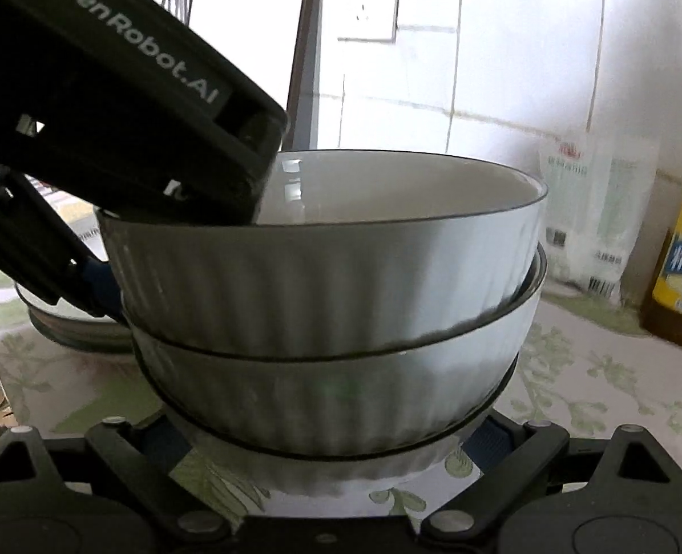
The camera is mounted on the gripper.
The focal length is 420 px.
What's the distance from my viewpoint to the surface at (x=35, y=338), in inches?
9.7in
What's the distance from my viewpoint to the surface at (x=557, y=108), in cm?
36.3cm
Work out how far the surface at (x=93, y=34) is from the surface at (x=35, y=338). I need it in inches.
11.2in
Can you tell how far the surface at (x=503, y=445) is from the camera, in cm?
9.4cm
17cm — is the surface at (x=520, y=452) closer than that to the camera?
yes
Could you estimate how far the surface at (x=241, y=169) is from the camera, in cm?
6.8cm
